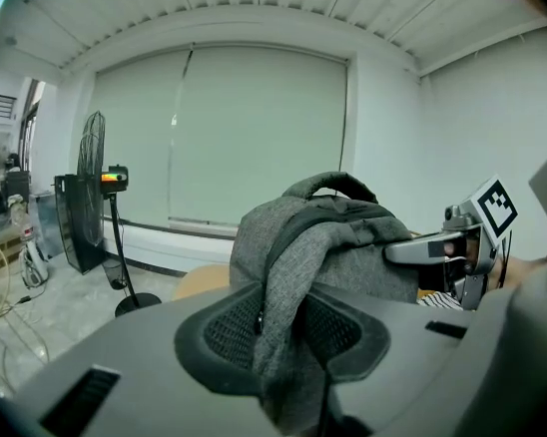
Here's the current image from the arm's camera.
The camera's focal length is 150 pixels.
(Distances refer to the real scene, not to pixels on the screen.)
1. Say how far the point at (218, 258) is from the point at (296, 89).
Roughly 2.21 metres.
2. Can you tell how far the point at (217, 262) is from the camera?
Roughly 1.66 metres.
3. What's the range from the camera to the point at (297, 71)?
Roughly 1.37 metres.
